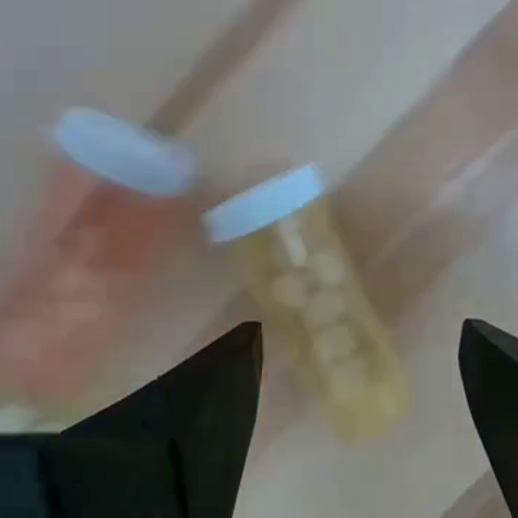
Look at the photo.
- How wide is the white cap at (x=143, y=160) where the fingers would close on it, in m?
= 0.015
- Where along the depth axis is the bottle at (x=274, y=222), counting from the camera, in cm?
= 11.1
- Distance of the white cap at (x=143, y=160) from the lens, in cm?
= 11.2
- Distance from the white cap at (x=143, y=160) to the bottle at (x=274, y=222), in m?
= 0.035
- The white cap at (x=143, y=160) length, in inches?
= 1.3
